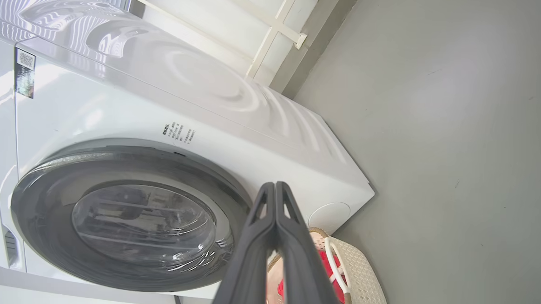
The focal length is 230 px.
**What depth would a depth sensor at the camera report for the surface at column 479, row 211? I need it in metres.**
0.377 m

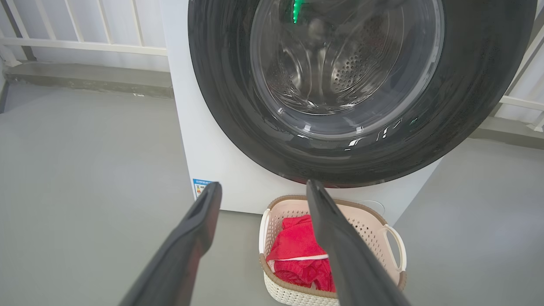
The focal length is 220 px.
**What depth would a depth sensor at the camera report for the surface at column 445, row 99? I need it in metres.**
0.369 m

